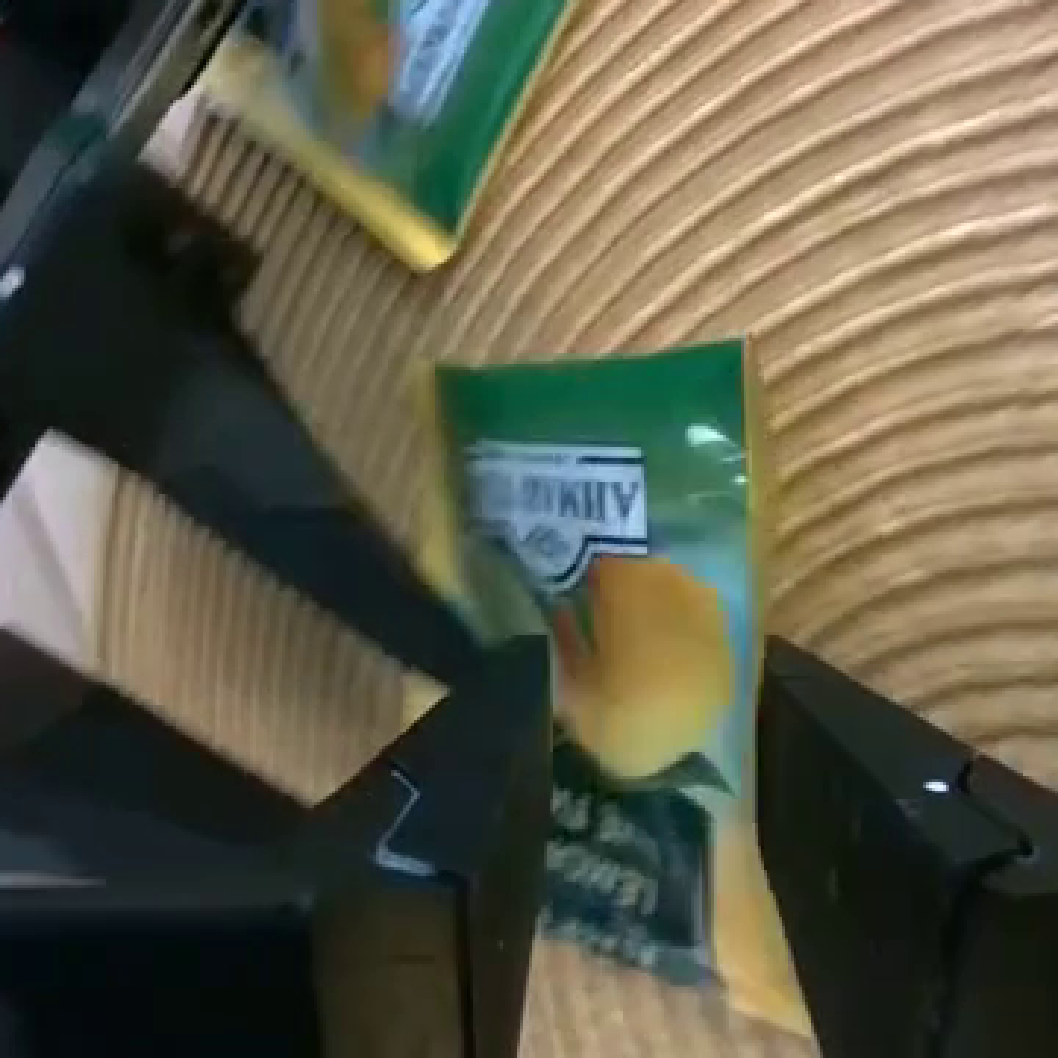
For my lab report, what is the width of the brand logo at pixel <559, 495>, in metres? 0.017 metres.
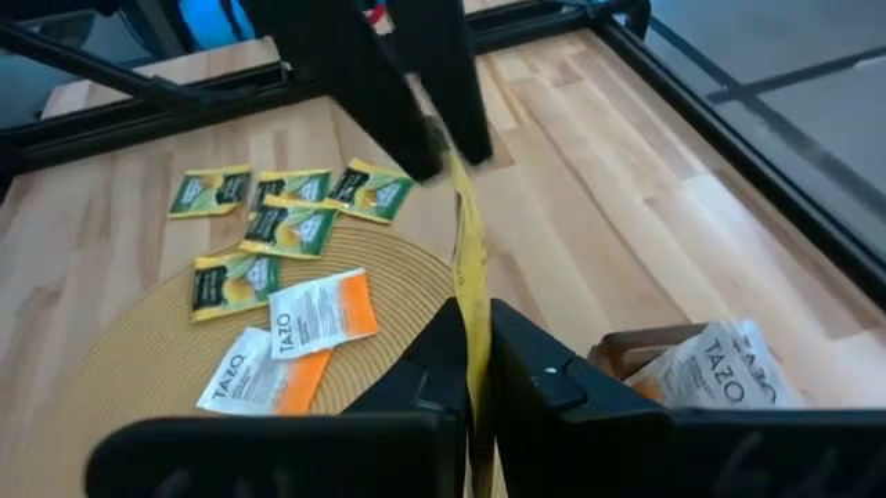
For my lab report, what is the width of the yellow tea sachet at pixel <211, 194>, in metres? 0.076 metres.
